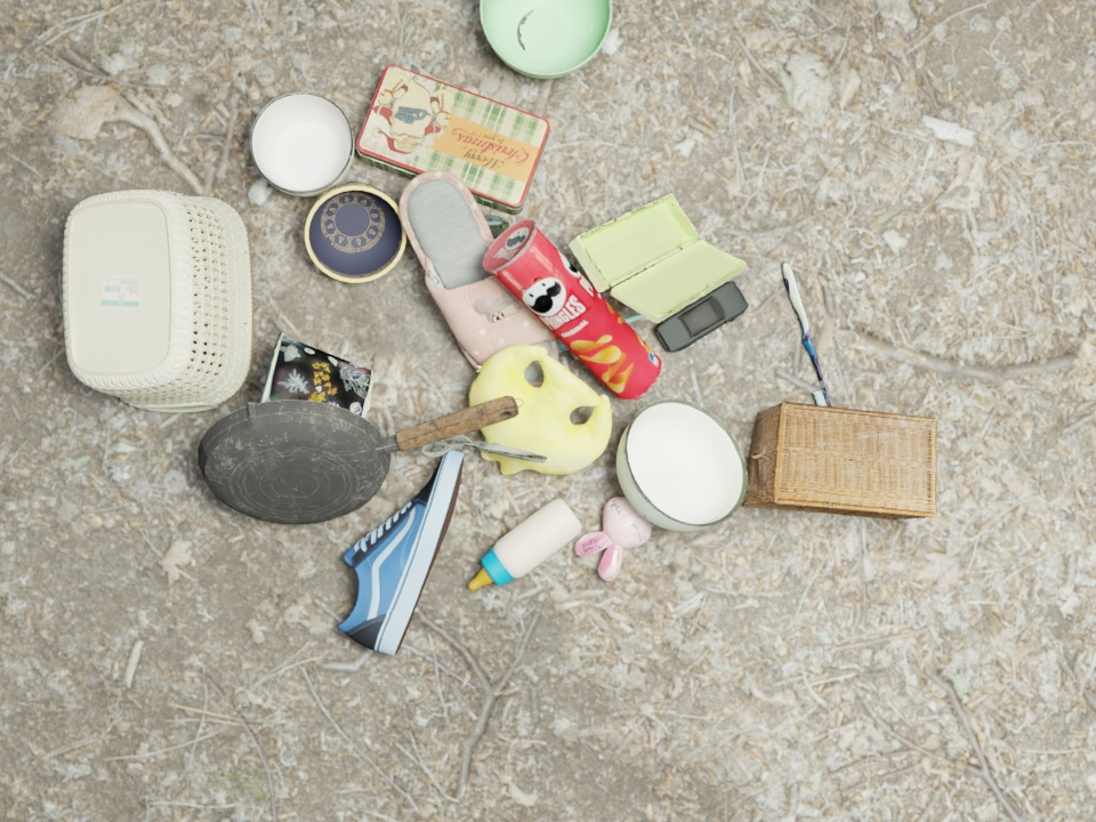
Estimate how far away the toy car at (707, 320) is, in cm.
122.2
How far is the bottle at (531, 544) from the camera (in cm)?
119.1
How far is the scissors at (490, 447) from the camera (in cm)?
117.1
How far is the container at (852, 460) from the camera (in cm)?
118.3
